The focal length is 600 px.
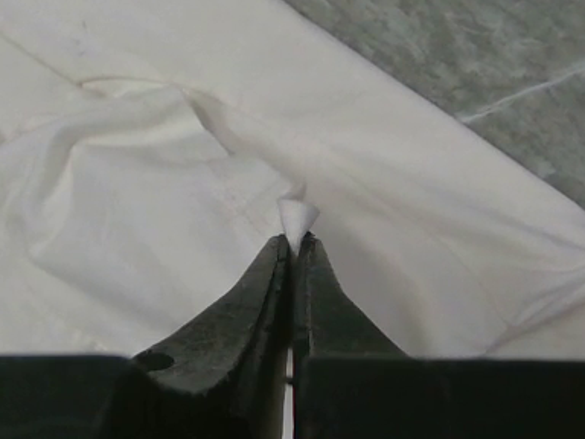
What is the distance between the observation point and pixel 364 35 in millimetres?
269

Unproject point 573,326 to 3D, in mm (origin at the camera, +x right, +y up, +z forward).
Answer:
(125, -48, 265)

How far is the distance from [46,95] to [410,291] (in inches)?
7.54

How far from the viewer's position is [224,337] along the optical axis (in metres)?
0.087

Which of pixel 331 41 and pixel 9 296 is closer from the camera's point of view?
pixel 331 41

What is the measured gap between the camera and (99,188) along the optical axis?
0.888 ft

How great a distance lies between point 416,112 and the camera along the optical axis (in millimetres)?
265

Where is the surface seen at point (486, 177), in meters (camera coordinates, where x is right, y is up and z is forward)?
(0.088, 0.019, 0.266)

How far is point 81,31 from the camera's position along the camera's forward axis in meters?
0.275

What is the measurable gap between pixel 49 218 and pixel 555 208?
0.227 m

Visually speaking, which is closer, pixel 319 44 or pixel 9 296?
pixel 319 44

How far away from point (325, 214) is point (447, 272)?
0.062 m

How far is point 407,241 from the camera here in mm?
273

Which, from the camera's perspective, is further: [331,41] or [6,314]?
[6,314]

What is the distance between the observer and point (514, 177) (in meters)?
0.265

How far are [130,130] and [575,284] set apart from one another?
206 mm

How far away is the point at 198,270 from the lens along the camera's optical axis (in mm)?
269

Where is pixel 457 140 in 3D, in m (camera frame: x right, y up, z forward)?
(0.075, 0.035, 0.266)

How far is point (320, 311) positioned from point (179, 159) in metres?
0.188

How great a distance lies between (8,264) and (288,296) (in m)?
0.221

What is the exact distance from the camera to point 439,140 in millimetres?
267
